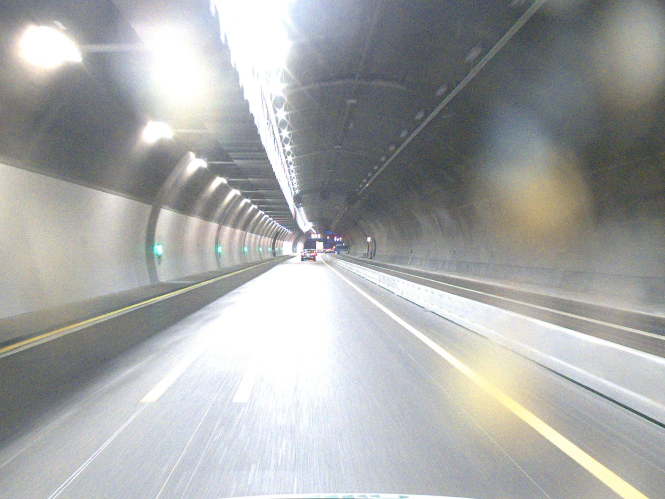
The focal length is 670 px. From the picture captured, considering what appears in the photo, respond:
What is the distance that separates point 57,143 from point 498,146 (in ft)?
64.1

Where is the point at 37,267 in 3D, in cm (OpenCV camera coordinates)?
(-687, 39, 1549)

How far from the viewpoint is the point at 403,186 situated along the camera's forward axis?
53.8 m

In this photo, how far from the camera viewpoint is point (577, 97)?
66.7ft

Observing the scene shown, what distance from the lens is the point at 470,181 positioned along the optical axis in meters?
37.0

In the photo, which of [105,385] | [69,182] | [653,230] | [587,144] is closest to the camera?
[105,385]

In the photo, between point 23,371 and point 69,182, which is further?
point 69,182

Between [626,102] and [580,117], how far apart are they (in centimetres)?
277

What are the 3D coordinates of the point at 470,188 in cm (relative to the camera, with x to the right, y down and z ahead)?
(780, -331, 3813)

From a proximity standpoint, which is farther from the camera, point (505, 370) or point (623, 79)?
point (623, 79)

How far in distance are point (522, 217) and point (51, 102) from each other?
23933mm

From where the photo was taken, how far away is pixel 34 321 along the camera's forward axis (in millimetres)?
13501

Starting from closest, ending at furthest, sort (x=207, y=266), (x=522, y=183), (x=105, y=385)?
1. (x=105, y=385)
2. (x=522, y=183)
3. (x=207, y=266)

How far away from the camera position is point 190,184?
30525 millimetres

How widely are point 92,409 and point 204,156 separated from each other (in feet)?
76.5

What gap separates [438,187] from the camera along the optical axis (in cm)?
4412

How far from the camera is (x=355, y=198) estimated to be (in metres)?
76.6

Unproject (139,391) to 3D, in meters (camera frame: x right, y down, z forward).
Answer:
(-2.11, 1.48, 7.29)

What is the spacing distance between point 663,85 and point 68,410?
15.8 m

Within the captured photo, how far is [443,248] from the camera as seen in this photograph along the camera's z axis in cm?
5211

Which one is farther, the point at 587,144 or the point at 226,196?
the point at 226,196

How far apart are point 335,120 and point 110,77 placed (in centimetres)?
2128

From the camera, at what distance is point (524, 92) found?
74.2 feet
